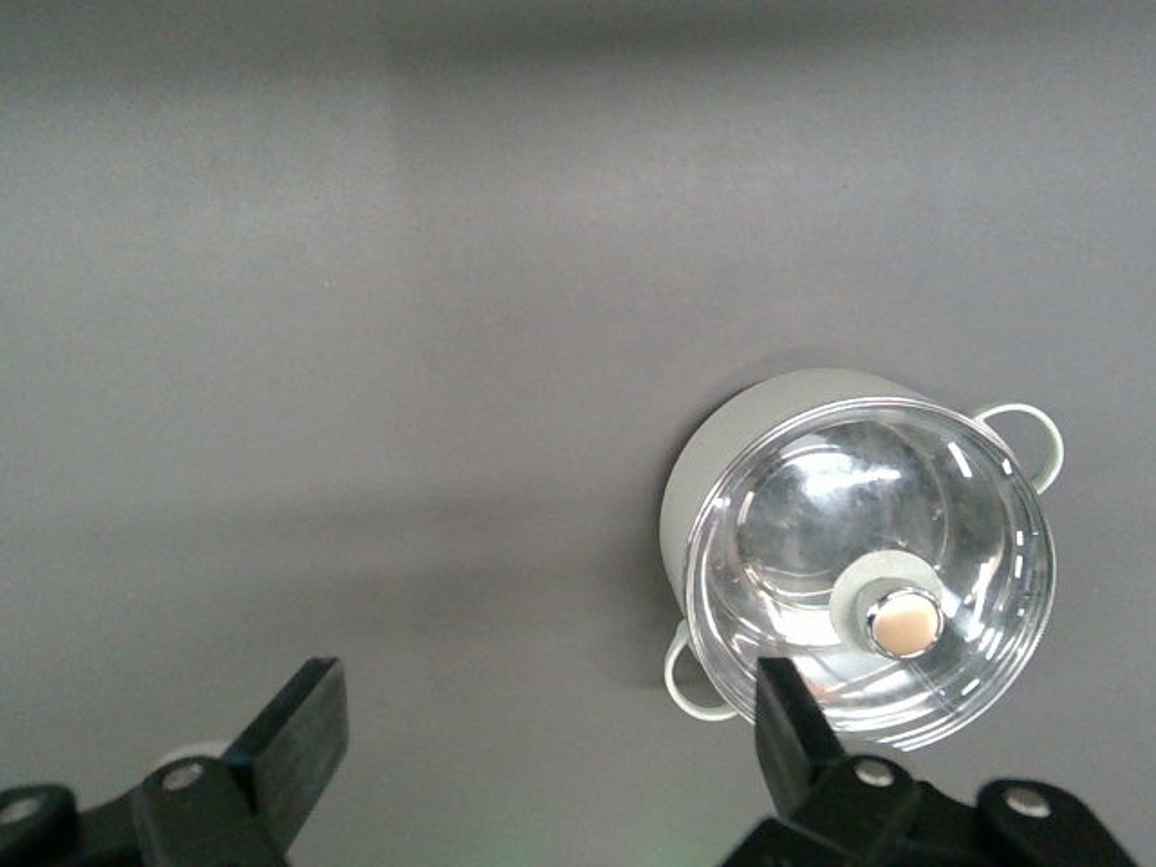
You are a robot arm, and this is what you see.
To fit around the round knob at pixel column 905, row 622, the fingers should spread 1.7in.
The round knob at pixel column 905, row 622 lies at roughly 15.6in from the camera.
